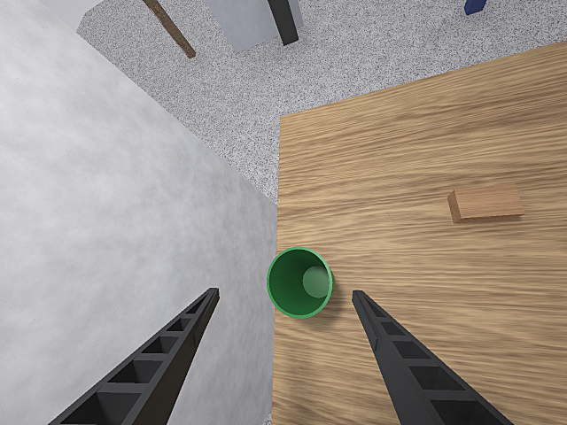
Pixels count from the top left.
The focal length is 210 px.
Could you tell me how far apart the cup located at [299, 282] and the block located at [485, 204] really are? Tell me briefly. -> The cup located at [299, 282] and the block located at [485, 204] are 25.3 cm apart.
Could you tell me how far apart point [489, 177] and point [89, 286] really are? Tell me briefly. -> Point [489, 177] and point [89, 286] are 56.8 cm apart.
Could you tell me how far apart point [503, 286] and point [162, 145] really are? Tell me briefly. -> Point [503, 286] and point [162, 145] are 58.1 cm apart.
